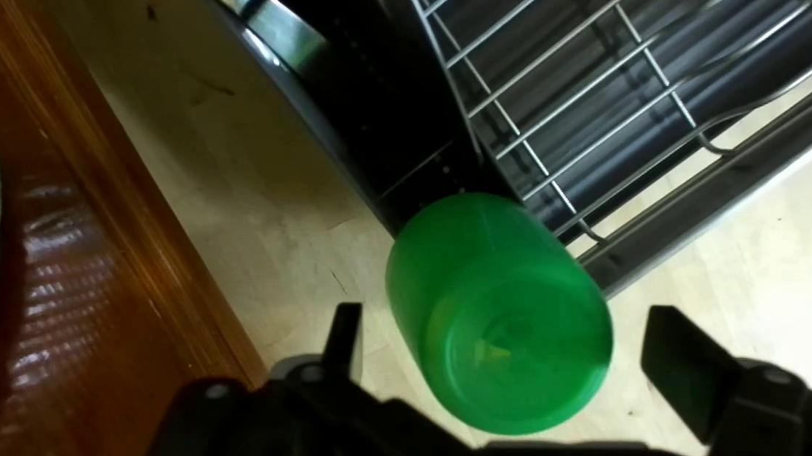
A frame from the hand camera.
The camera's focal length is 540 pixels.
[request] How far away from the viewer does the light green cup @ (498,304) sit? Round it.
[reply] 15 cm
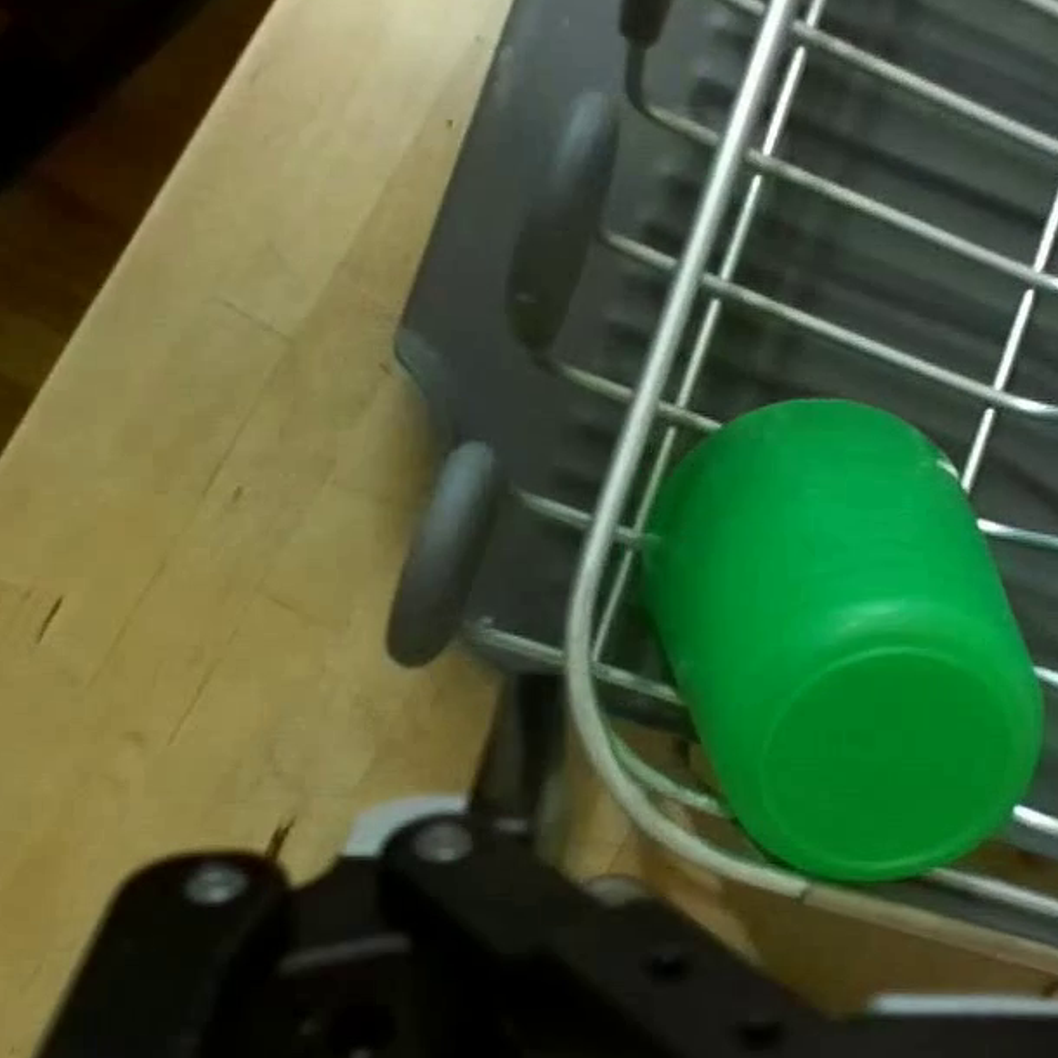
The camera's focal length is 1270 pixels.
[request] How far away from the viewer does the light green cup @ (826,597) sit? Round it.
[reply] 21 cm
